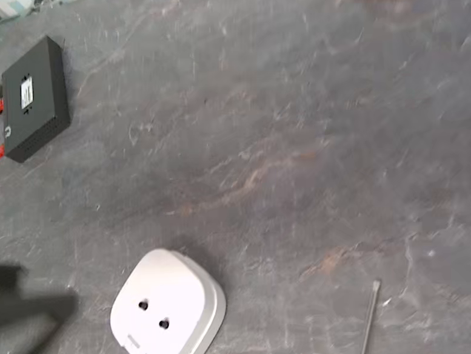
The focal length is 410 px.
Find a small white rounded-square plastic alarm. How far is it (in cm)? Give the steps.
Position in the image: (170, 300)
Endpoints: (125, 282), (207, 346)
Apparent size = √((207 − 125)² + (346 − 282)²) = 104 px
Actual size ≈ 9.6 cm
Depth = focal length × actual size / apparent size = 410 × 9.6 / 104 = 37.8 cm
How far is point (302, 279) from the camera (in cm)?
34.7
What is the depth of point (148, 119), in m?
0.497
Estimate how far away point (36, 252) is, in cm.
51.7
